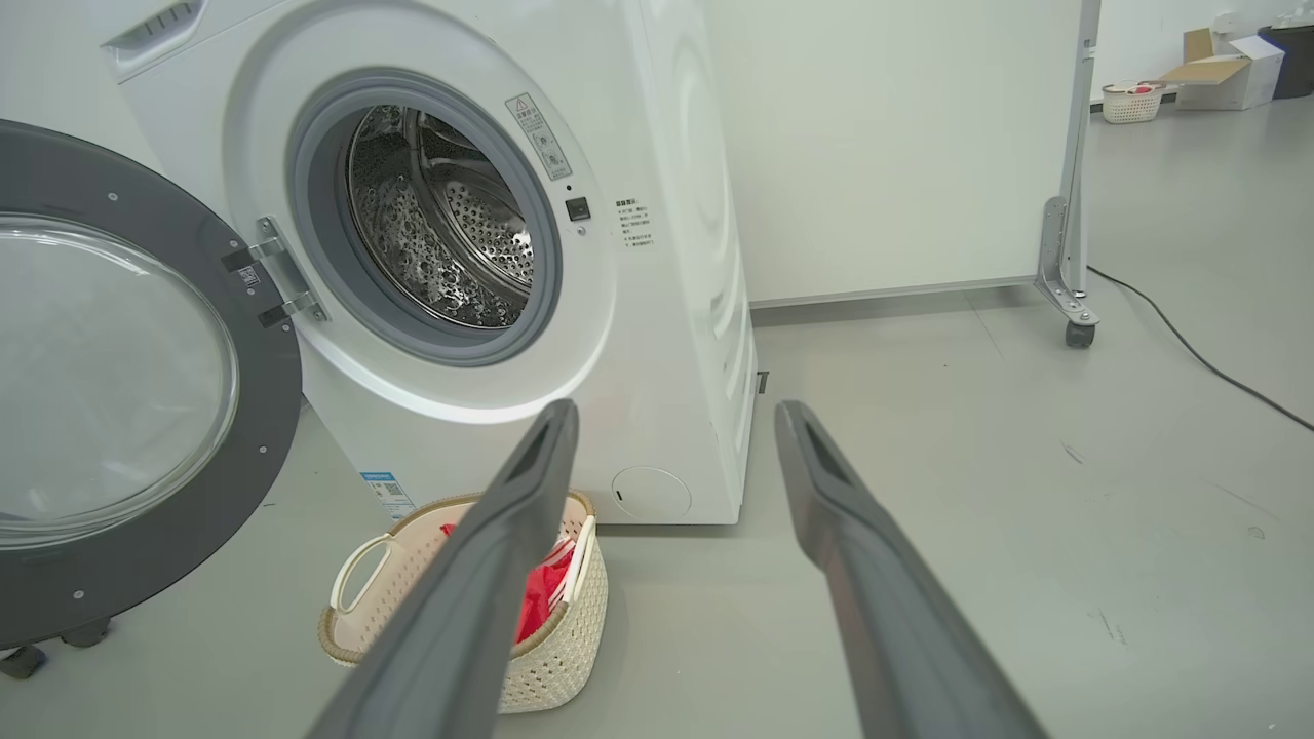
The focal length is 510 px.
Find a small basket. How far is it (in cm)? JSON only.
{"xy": [1132, 102], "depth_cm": 196.8}
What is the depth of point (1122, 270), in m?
1.02
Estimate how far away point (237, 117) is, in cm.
48.9
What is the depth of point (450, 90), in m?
0.45
